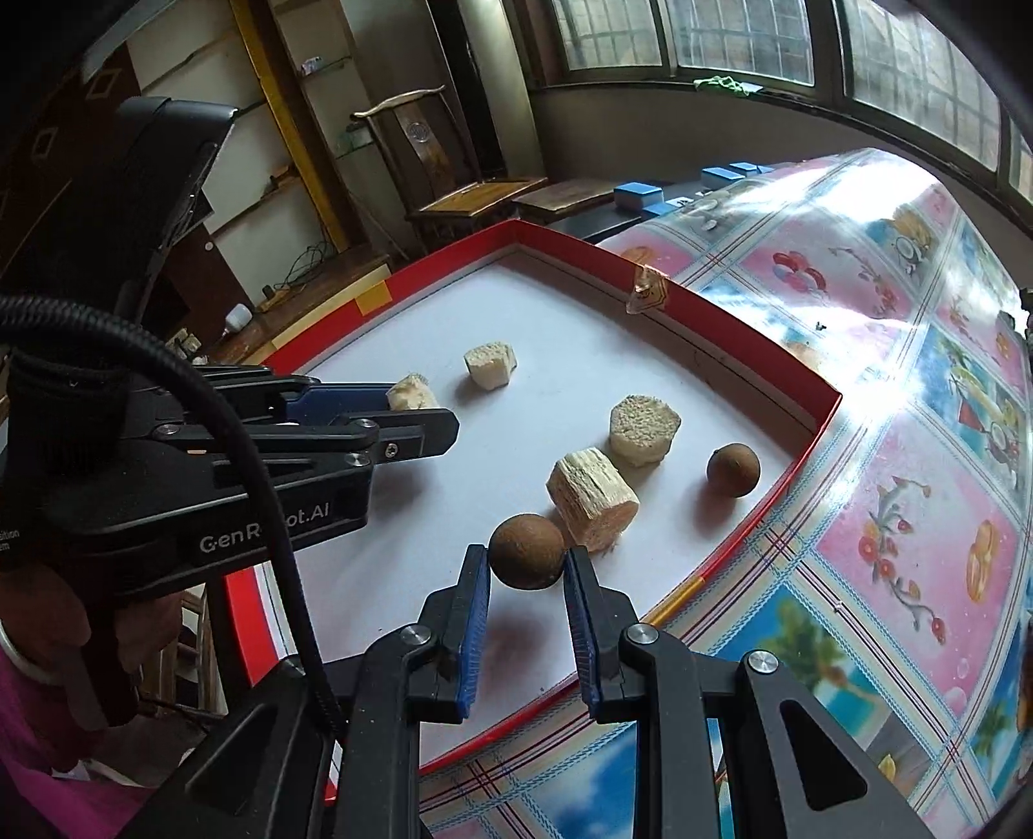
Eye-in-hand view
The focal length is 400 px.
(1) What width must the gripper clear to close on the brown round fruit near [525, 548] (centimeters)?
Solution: 2.2 centimeters
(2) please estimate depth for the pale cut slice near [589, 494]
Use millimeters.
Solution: 127 millimeters
